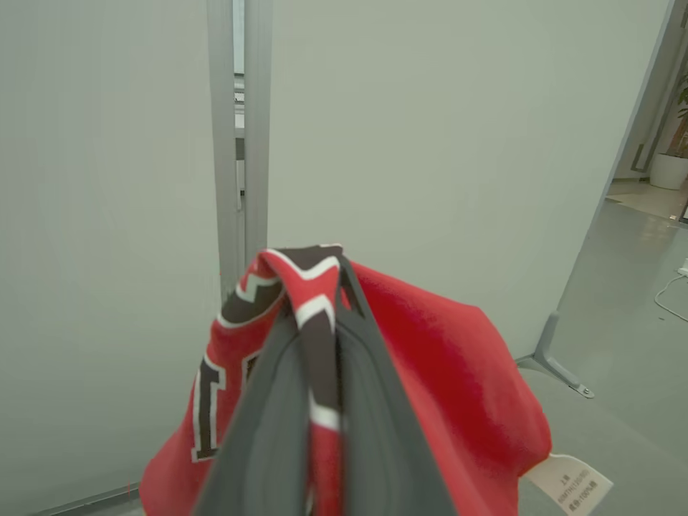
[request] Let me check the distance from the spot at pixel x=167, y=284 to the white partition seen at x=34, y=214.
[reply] Around 0.201 metres
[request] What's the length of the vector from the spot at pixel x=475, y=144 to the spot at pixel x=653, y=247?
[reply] Around 2.960 metres
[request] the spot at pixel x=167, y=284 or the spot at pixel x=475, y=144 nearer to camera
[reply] The spot at pixel x=167, y=284
